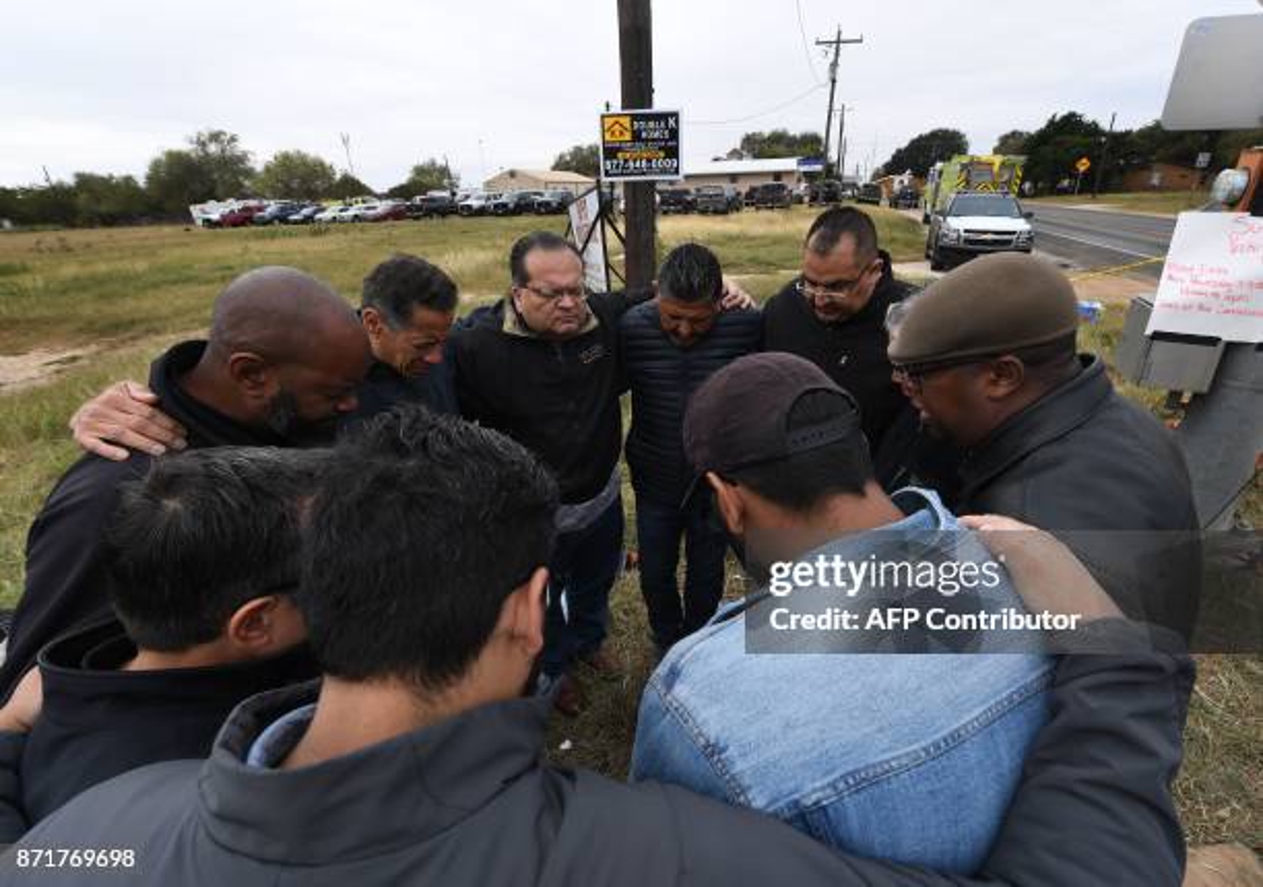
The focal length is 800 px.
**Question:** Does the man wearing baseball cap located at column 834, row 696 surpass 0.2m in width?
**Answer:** yes

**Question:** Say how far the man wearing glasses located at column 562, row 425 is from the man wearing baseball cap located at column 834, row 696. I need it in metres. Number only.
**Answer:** 1.64

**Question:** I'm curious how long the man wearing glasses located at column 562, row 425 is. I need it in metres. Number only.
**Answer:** 1.56

